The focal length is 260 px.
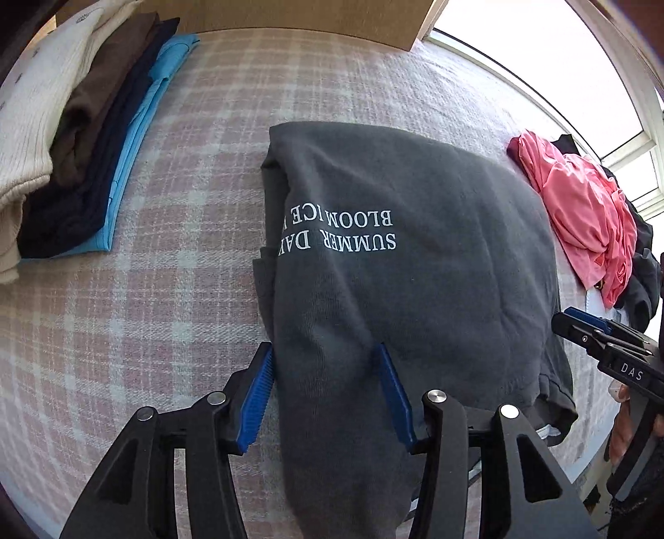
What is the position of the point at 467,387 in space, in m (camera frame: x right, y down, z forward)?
(0.076, 0.058, 0.117)

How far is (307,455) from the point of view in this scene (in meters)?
0.095

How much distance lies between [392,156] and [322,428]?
14.9 centimetres

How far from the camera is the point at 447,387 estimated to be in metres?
0.116

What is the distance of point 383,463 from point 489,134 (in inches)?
14.32

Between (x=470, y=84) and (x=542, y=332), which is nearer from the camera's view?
(x=542, y=332)

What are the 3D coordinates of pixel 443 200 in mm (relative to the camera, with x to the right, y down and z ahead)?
(67, -48, 134)

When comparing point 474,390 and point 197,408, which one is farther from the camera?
point 474,390

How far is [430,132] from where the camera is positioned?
0.219 metres

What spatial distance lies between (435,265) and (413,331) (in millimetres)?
38

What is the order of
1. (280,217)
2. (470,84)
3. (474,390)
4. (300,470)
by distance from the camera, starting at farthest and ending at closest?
(470,84) > (280,217) > (474,390) > (300,470)

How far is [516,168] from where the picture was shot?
0.773 feet

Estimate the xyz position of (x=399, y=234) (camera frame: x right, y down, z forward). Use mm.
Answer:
(36, -25, 127)

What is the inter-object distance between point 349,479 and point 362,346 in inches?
2.63

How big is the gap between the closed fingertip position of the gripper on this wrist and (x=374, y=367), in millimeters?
30

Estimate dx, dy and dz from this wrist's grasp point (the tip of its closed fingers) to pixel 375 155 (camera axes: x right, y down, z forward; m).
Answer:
(0.027, -0.108, 0.004)

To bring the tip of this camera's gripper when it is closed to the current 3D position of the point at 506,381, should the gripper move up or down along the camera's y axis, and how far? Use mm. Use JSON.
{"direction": "down", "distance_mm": 27}

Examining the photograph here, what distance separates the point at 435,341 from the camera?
11.8 centimetres

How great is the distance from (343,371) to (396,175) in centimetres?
10.7

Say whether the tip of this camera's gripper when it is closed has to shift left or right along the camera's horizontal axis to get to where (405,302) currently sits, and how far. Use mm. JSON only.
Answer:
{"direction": "right", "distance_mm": 37}

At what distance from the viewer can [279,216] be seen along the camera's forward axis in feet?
0.565

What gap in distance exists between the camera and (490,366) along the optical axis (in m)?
0.120

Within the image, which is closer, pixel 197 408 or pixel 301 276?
pixel 197 408

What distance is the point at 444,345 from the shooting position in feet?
0.388

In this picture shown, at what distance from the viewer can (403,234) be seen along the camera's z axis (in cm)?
12.7

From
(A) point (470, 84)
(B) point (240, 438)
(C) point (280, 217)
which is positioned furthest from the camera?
(A) point (470, 84)

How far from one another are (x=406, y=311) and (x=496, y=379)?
0.251ft
